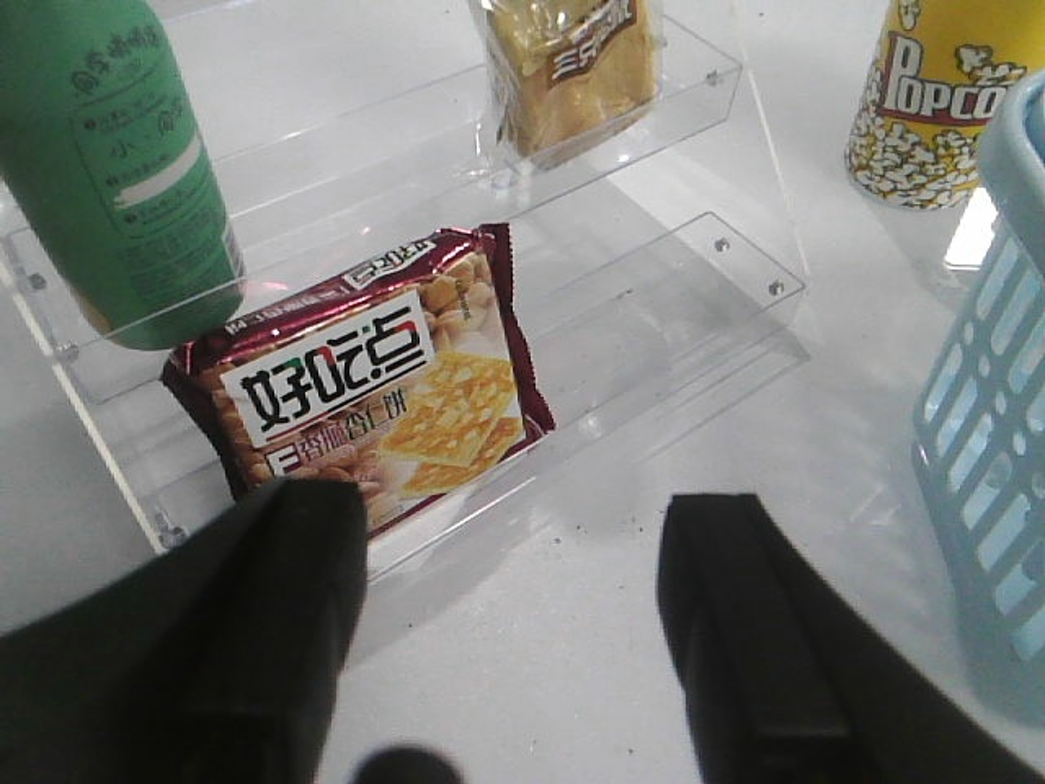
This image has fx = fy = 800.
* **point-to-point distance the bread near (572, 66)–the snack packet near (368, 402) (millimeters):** 170
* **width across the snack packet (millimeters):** 137
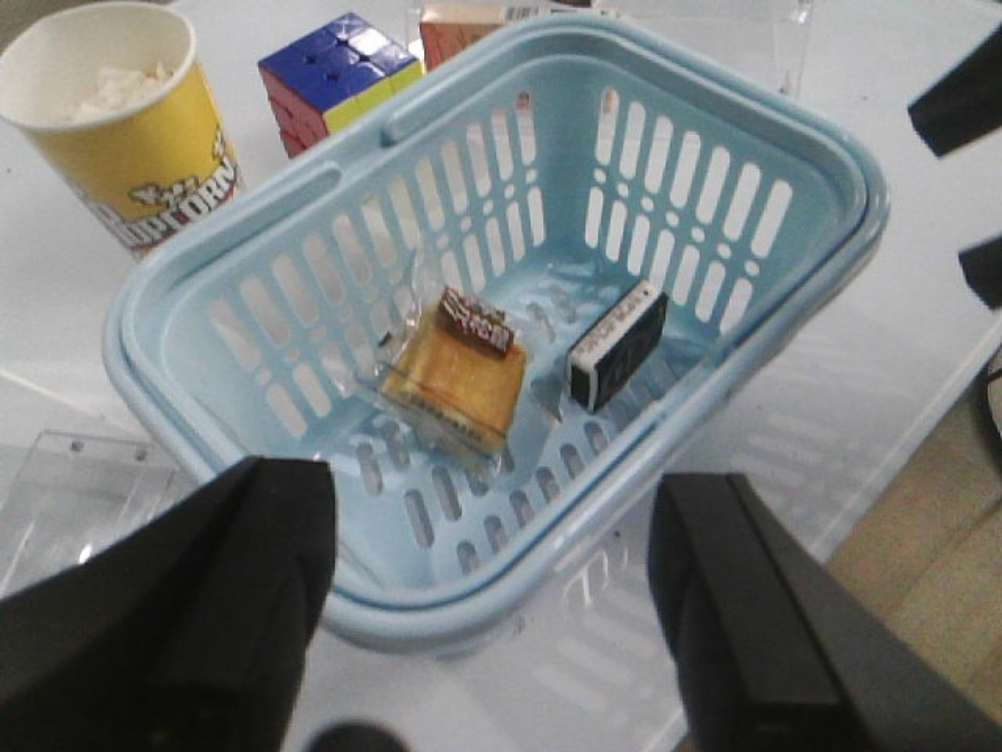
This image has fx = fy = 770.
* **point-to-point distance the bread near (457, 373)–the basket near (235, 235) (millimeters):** 146
